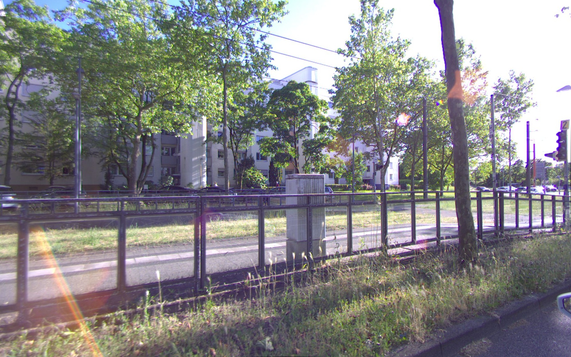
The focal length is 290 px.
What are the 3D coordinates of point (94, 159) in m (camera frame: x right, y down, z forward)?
(-23.44, -2.41, 35.55)

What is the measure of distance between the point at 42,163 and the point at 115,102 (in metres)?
13.3

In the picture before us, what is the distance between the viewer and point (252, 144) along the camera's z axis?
1920 inches

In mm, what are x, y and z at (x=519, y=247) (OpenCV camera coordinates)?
(4105, 1128, 5178)

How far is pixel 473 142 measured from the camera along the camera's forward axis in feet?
141

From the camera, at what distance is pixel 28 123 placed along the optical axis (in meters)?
32.0

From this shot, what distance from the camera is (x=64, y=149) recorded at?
2986cm

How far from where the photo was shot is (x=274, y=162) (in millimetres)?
42319

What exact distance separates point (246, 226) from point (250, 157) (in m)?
37.8

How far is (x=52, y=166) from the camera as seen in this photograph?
29.7 meters

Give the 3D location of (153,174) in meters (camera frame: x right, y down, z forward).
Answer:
(-18.11, -0.80, 39.49)

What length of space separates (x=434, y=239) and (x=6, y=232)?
11.2 meters

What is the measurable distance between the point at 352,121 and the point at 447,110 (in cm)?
2606

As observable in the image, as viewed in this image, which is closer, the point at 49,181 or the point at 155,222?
the point at 155,222

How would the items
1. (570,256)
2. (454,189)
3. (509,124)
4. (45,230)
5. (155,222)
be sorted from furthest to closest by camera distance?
(509,124)
(155,222)
(45,230)
(570,256)
(454,189)

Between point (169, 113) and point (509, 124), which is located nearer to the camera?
point (169, 113)

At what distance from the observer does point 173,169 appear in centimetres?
4290

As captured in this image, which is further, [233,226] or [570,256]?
[233,226]

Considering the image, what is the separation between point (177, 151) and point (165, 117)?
16123mm

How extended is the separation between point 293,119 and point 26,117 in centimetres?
3088

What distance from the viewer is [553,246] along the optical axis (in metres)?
5.79

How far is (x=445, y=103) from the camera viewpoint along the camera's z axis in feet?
14.8

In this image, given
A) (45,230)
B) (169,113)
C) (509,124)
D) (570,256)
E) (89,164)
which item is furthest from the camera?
(89,164)
